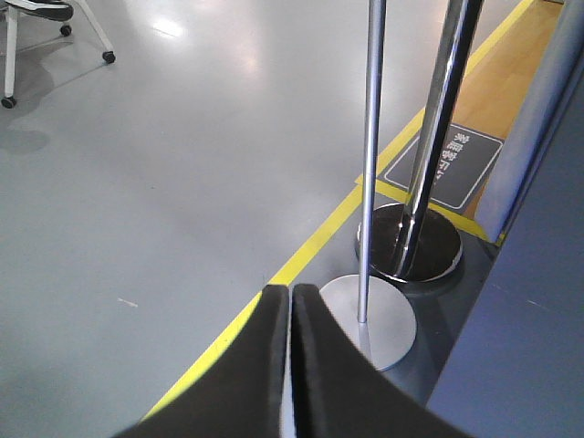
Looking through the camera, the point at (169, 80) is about 2.04 m away.
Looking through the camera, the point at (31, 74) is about 2.20 m away.
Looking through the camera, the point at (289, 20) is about 2.36 m away.
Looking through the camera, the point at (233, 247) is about 1.32 m away.
